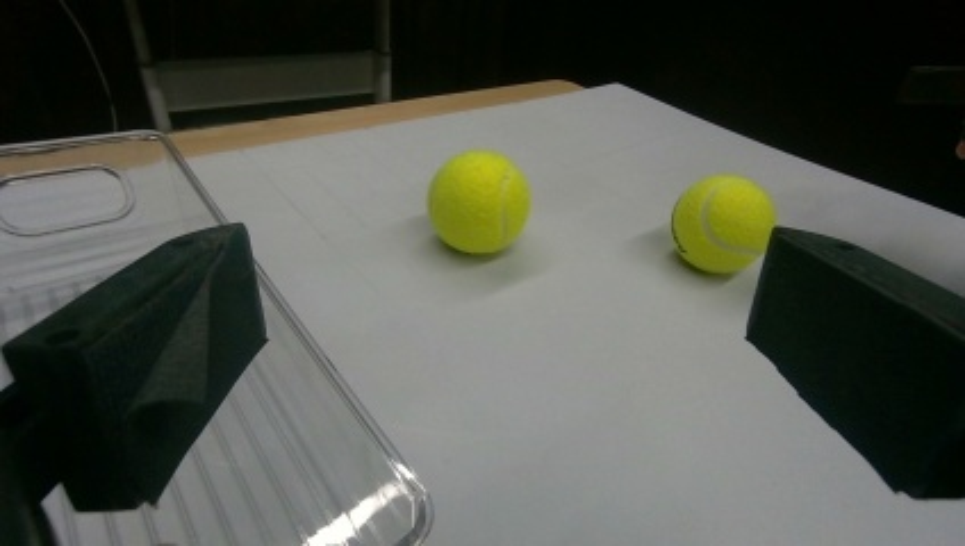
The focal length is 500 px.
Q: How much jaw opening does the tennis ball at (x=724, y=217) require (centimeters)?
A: approximately 6.3cm
